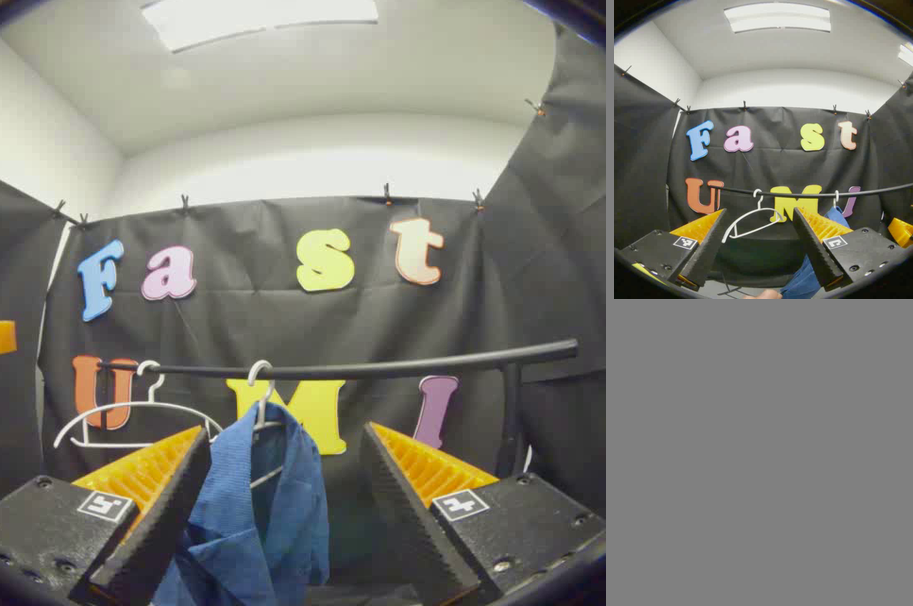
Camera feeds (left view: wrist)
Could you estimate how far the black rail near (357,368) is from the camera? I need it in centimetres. 31.1 cm
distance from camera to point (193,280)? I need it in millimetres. 988 mm
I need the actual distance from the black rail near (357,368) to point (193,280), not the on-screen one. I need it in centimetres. 82.1 cm
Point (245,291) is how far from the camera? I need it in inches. 38.7 in
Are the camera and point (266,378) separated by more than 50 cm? No
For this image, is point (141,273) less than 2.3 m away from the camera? Yes
